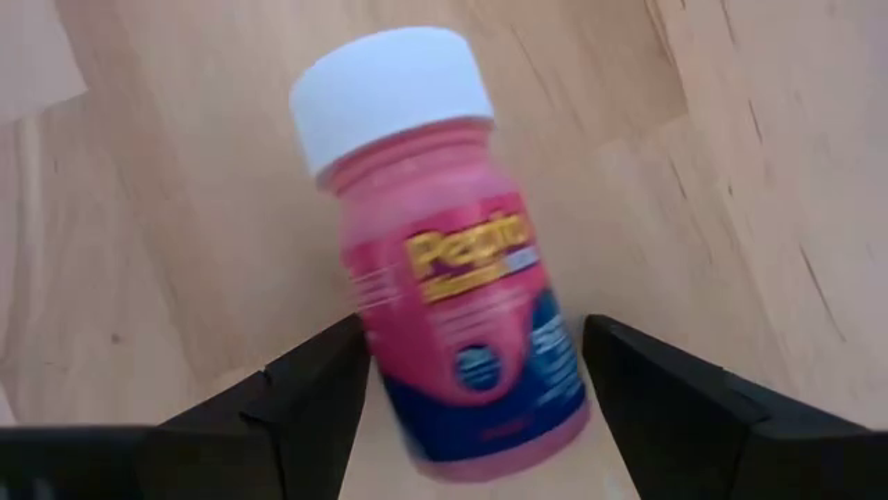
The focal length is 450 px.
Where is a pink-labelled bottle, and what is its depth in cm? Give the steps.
Pixel: (390, 103)
Endpoints: (366, 38), (513, 470)
Size in the image = sqrt((513 - 366)^2 + (470 - 38)^2) = 456 px
Real size ≈ 7.6 cm
Distance = focal length * real size / size in the image = 450 * 7.6 / 456 = 7.5 cm
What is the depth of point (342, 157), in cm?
7.7
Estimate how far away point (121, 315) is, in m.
0.107
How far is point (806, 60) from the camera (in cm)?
10.5
